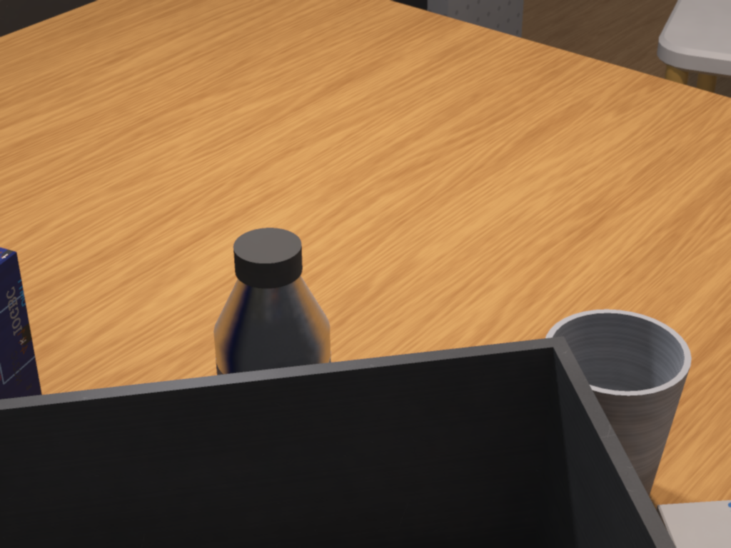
**Next: pixel 628,313 or pixel 111,395, which is closer to the camera?**
Pixel 111,395.

**Are the camera and pixel 76,437 separated by more than 1000 mm?**
No.

**Which is closer: pixel 440,338, pixel 533,513?**
Pixel 533,513.

**Need to know if pixel 628,374 is further from the camera than pixel 590,490.**
Yes.

**Measure how far pixel 111,395 and pixel 440,338 are from each other.**
Around 280 mm.

**Determine the distance from pixel 628,374 to pixel 628,313.**
Around 33 mm.

